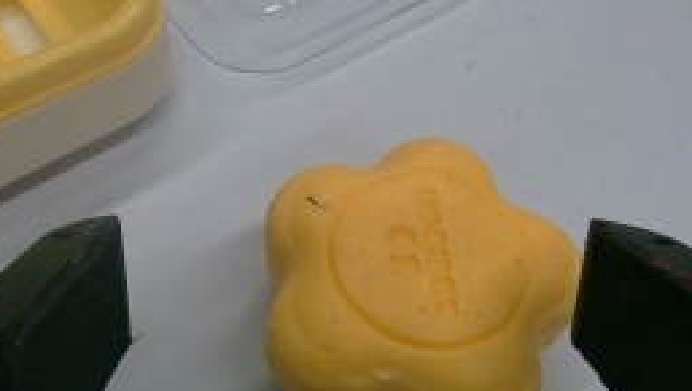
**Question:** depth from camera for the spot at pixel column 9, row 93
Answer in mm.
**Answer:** 121 mm

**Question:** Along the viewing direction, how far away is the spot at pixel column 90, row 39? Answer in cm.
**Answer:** 12.9 cm

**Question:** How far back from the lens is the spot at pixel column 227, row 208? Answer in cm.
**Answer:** 15.0 cm

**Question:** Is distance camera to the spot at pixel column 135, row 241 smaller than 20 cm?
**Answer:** yes

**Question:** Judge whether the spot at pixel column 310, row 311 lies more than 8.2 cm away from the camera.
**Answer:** yes

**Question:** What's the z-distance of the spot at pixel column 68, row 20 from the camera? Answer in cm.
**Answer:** 16.8 cm

